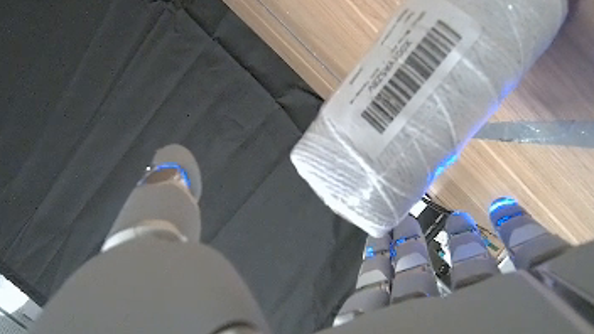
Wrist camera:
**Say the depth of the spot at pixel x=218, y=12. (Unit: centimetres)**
85.5

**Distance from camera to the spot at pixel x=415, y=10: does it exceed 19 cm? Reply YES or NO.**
NO

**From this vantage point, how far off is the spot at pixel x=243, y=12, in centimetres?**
69.0

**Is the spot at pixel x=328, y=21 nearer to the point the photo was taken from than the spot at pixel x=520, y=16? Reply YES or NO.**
NO

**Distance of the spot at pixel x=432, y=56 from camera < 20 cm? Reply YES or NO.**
YES

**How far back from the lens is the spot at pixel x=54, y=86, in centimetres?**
90.7

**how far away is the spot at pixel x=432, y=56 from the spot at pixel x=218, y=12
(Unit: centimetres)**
81.3

